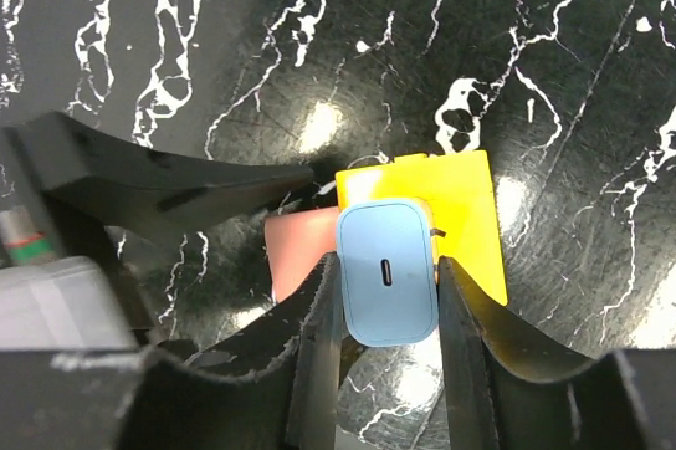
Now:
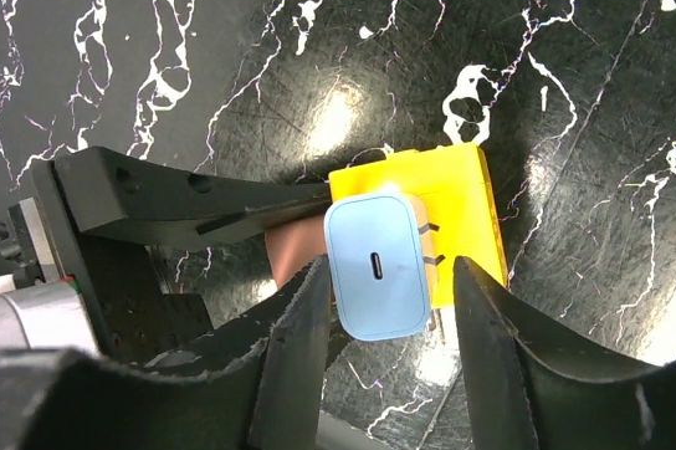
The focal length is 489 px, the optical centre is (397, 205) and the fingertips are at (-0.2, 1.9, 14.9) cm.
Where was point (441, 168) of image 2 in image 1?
[449, 175]
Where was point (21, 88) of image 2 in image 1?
[20, 95]
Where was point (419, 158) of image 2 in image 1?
[426, 164]
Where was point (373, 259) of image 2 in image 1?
[383, 266]
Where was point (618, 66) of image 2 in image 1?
[598, 81]
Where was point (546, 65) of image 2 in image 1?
[532, 79]
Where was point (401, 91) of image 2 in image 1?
[396, 102]
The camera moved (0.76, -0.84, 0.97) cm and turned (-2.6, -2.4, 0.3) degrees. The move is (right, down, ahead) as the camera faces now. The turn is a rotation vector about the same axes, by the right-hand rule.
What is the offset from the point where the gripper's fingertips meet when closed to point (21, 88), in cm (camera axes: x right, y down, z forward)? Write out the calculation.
Same point in image 1: (20, 95)
Lens distortion: small
Corrected for the turn = (20, 95) rotated by (2.6, 2.4, -0.3) degrees = (47, 77)
Disparity in x = 47 - 21 = 26 px
Pixels from centre = 47 - 397 = -350 px
Depth = (focal length * move right - pixels from centre * move ahead) / disparity = (489 * 0.76 - (-350) * 0.97) / 26 = (371.64 - (-339.5)) / 26 = 711.14 / 26 = 27.4 cm
Right of the camera ~ -21.4 cm
Down from the camera ~ -6.6 cm
Offset = (right, down, depth) - fingertips = (-21.4, -6.6, 27.4) - (-0.2, 1.9, 14.9) = (-21.2, -8.5, 12.5) cm
Between the fingers? no
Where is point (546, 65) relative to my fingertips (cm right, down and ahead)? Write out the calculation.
Same point in image 1: (532, 79)
Lens distortion: small, but the shift is too small to rely on once the turn is undone
Depth ~ 22.3 cm
Right of the camera = (x - centre x) * depth / focal length = (546 - 397) * 22.3 / 489 = 6.8 cm
Down from the camera = (y - centre y) * depth / focal length = (65 - 205) * 22.3 / 489 = -6.4 cm
Offset = (right, down, depth) - fingertips = (6.8, -6.4, 22.3) - (-0.2, 1.9, 14.9) = (7.0, -8.3, 7.4) cm
Between the fingers? no
